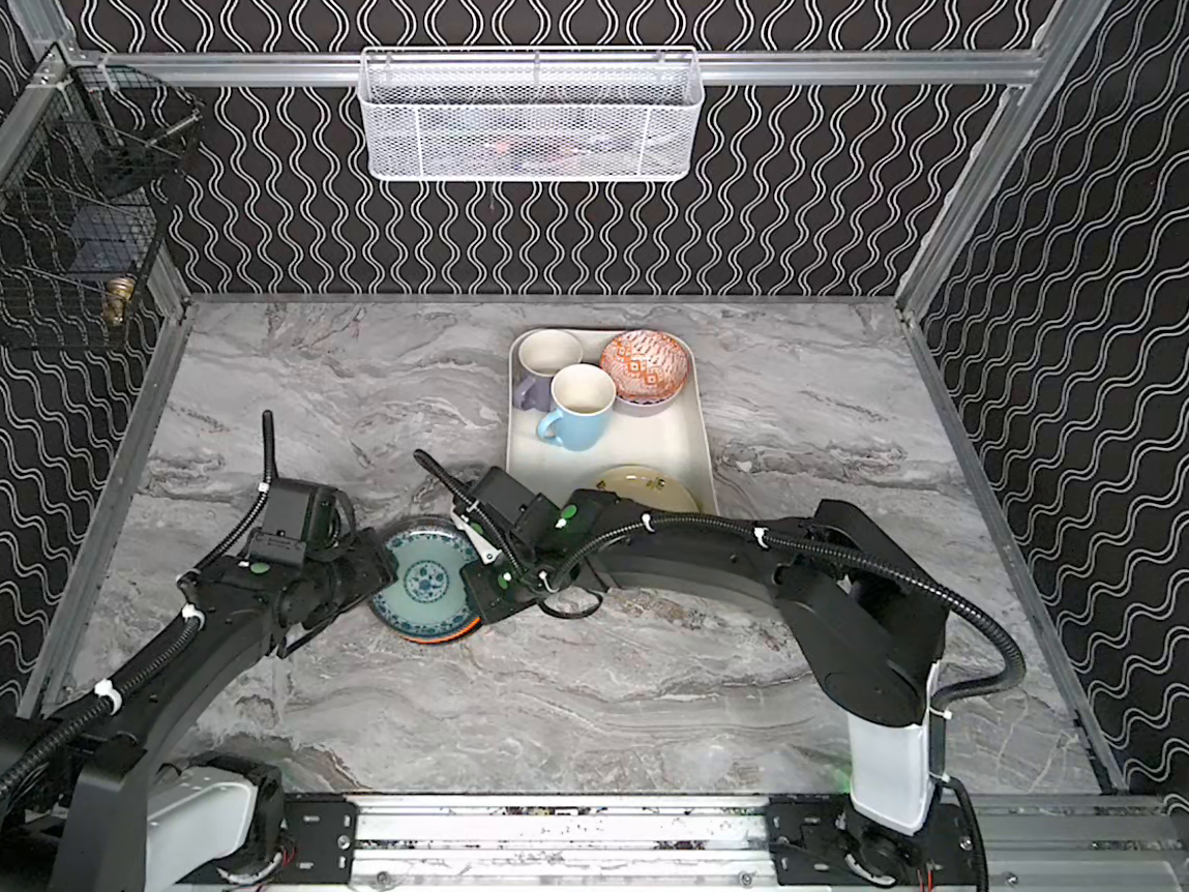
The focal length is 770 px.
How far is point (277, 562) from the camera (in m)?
0.690
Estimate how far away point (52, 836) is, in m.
0.468
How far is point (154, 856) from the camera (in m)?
0.507
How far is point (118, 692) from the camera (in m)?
0.467
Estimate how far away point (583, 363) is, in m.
1.033
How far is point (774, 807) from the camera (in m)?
0.776
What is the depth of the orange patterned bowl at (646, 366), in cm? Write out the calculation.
Real size ~ 11.4 cm
Opposite edges: (604, 366), (688, 366)
Size in pixels = 688 - 604 = 84 px
Distance from the camera = focal length * real size / size in pixels = 770 * 11.4 / 84 = 104.5 cm
